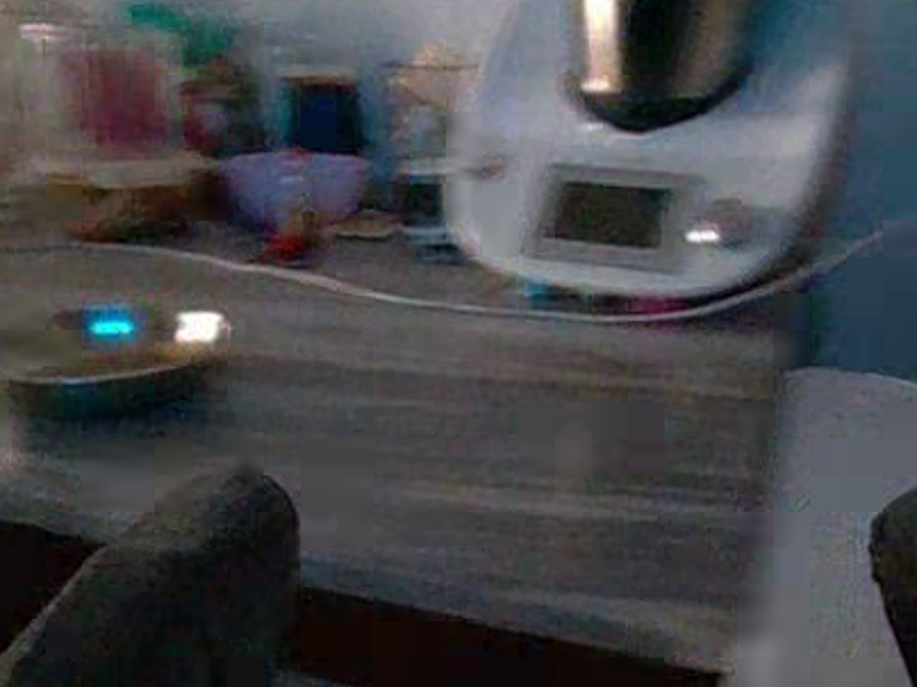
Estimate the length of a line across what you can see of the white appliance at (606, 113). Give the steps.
Physical size ~ 28.6 cm
Edge pixels: (460, 113), (847, 113)
Apparent size = 847 - 460 = 387 px
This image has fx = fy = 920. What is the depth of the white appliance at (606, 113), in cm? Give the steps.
Distance from the camera = focal length * physical size / apparent size = 920 * 28.6 / 387 = 68.0 cm
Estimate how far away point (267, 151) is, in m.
0.950
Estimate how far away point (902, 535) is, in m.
0.094
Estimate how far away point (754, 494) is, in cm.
42.9
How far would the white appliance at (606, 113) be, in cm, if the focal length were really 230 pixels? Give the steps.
Distance from the camera = focal length * physical size / apparent size = 230 * 28.6 / 387 = 17.0 cm
